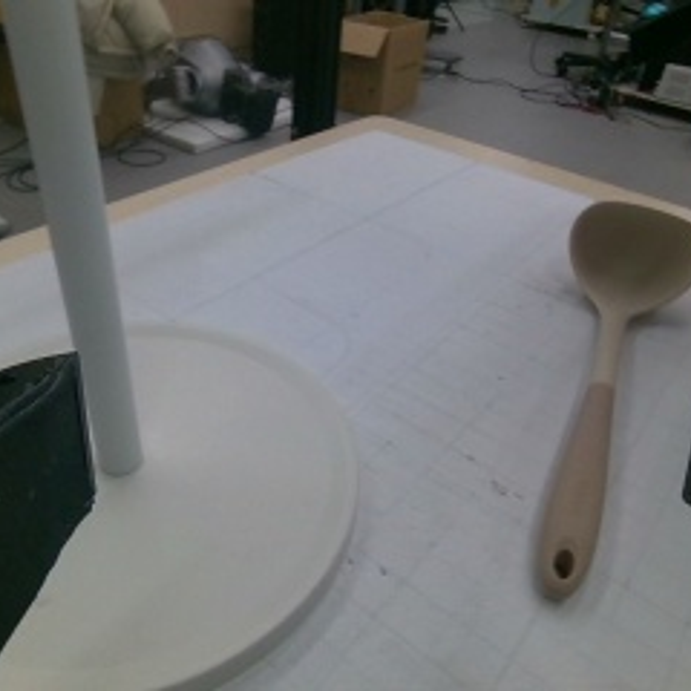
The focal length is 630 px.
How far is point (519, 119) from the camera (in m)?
2.843
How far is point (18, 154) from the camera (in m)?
2.157
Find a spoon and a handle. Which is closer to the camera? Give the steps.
Spoon: at (637, 249), depth: about 42.2 cm
Handle: at (577, 496), depth: about 27.0 cm
Depths: 27.0 < 42.2
Closer: handle
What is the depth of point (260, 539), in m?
0.249
